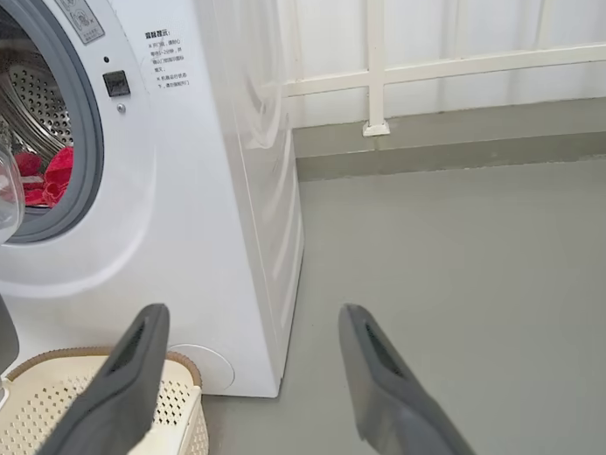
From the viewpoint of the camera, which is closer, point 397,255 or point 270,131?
point 270,131

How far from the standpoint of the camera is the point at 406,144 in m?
1.239

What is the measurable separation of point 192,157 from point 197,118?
38mm

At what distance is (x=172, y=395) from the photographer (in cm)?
55.0

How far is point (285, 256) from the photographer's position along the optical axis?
0.705 metres

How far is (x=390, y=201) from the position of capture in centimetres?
112.0

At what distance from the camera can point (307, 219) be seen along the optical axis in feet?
3.571

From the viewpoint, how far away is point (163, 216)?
0.446 metres

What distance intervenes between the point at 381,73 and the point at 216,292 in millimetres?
960

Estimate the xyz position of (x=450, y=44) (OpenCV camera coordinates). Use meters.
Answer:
(0.392, -0.489, 1.284)

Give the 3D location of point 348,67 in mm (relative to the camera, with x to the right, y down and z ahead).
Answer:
(123, -447, 1306)

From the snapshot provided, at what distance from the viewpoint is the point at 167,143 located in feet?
1.327

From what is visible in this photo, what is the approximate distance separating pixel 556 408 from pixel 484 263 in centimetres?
33.1

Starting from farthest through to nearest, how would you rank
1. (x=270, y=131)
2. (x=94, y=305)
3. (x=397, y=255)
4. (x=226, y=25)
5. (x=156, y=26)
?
(x=397, y=255), (x=270, y=131), (x=94, y=305), (x=226, y=25), (x=156, y=26)

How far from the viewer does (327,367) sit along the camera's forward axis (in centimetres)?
66.3

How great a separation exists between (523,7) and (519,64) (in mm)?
138

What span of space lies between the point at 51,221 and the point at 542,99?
4.560 ft

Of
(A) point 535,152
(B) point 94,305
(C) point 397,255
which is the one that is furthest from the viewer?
(A) point 535,152

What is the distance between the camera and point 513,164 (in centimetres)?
120.7

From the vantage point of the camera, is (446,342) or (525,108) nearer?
(446,342)

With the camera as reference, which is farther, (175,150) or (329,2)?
(329,2)

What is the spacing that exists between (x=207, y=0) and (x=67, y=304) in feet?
1.315

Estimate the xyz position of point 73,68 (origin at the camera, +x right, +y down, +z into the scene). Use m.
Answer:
(-0.215, -0.149, 0.393)
